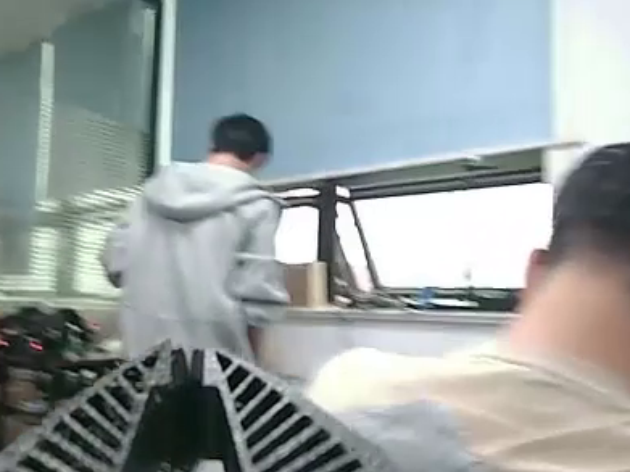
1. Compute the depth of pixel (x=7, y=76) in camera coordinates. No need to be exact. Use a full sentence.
By my estimate, pixel (x=7, y=76) is 9 ft from the camera.
